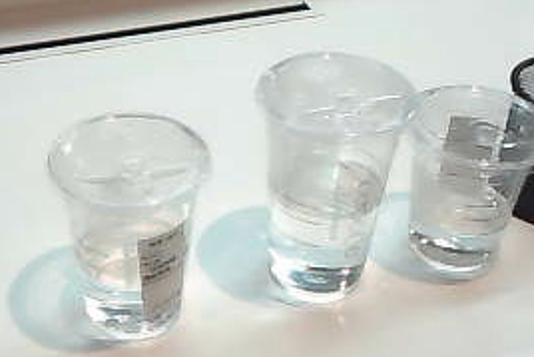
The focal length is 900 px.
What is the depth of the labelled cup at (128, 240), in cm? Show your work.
Physical size ≈ 14.3 cm
Edge pixels: (128, 114), (128, 340)
Size in pixels = 340 − 114 = 226 px
Distance = focal length × physical size / size in pixels = 900 × 14.3 / 226 = 56.9 cm
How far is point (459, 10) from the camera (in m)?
0.968
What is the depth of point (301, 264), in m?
0.581
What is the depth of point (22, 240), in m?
0.657
